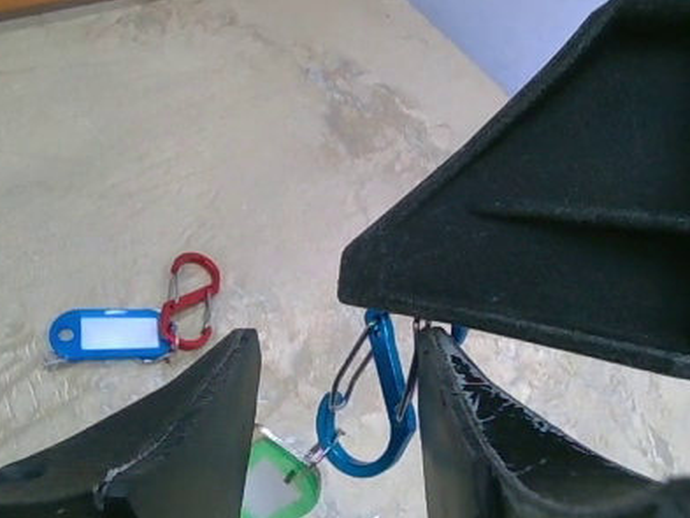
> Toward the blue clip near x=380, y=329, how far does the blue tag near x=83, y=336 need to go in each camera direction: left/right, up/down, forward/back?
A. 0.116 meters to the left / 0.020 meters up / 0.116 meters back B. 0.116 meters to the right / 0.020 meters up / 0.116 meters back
B
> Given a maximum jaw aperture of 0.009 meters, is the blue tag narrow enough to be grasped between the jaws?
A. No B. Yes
A
